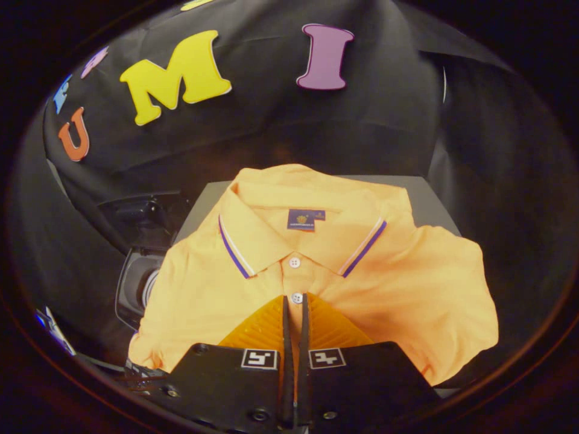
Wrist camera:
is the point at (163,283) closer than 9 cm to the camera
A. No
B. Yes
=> A. No
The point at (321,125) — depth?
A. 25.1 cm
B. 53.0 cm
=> B. 53.0 cm
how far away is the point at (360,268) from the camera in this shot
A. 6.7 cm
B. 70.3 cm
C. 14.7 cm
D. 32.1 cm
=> C. 14.7 cm
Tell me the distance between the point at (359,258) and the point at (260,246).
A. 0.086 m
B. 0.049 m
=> A. 0.086 m
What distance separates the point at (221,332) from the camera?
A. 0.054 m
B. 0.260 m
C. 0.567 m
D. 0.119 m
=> D. 0.119 m
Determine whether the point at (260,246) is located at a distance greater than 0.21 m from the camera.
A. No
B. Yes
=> A. No
